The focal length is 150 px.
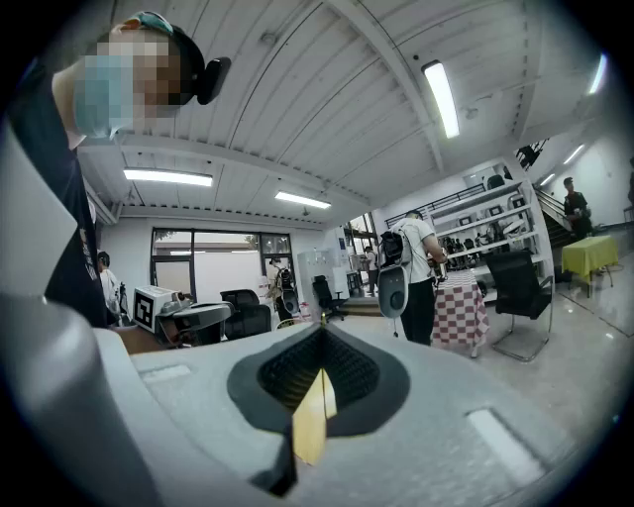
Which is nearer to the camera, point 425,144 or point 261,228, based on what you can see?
point 425,144

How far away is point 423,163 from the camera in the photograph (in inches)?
105.10

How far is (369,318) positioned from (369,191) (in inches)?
126.81

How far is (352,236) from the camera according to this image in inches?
246.66

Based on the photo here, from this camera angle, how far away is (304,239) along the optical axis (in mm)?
5269

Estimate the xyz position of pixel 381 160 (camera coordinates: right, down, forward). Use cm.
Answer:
(123.0, -176.9, 255.8)

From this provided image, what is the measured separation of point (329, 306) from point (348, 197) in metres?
2.852

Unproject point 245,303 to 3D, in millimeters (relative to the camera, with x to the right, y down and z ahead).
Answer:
(-636, 452, 1182)

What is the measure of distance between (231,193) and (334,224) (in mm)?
3473

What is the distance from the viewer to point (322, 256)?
4.780 meters

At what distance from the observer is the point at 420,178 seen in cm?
310.7

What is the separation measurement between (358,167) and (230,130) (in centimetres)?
229.1

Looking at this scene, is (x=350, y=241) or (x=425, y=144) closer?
(x=425, y=144)

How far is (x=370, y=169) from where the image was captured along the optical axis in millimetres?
2812

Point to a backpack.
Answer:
[394, 249]

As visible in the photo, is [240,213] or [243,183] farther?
[240,213]

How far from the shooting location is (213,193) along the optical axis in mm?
2609

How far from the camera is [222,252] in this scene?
11.930ft
